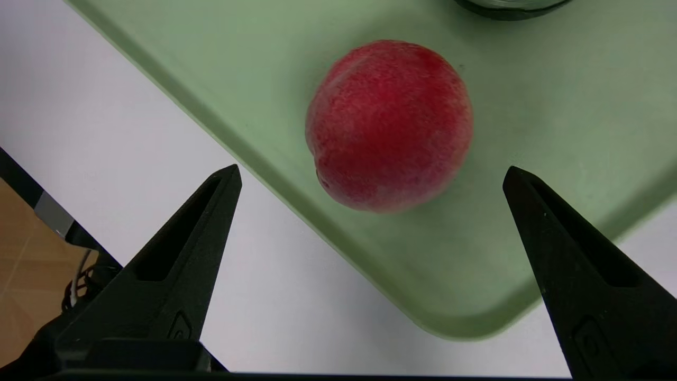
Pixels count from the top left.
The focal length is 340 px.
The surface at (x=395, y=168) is 7 centimetres above the table.
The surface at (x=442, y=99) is 6 centimetres above the table.
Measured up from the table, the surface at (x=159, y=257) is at 13 centimetres.
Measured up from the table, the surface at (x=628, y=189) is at 0 centimetres.
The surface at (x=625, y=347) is 12 centimetres above the table.
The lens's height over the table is 19 centimetres.
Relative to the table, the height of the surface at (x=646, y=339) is 12 centimetres.
